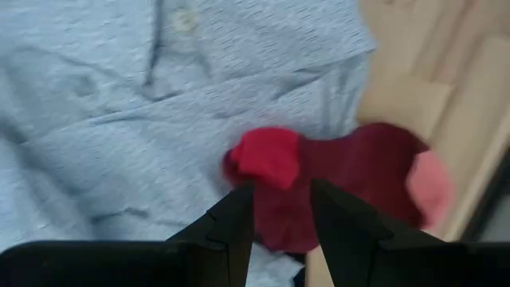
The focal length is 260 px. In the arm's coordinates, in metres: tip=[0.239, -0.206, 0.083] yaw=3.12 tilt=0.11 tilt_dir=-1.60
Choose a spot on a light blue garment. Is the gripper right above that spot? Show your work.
Light blue garment: at (140, 80)
Going straight down, the gripper lands at: (275, 166)
Error right in the picture ≈ -0.070 m
Error up in the picture ≈ 0.046 m
Picture right, in the arm's axes = (cos(yaw), sin(yaw)) = (cos(3.12), sin(3.12)) = (-1.000, 0.022)
Picture up, in the arm's axes = (-sin(yaw), cos(yaw)) = (-0.022, -1.000)
Move = error right × picture right + error up × picture up = -0.070 × (-1.000, 0.022) + 0.046 × (-0.022, -1.000) = (0.069, -0.048) m
Target = tip + move = (0.239, -0.206) + (0.069, -0.048) = (0.308, -0.254) m
Length of the move = √(0.069² + (-0.048)²) = 0.084 m
Lined up (within 0.02 m)? 0.084 ≥ 0.02, so no
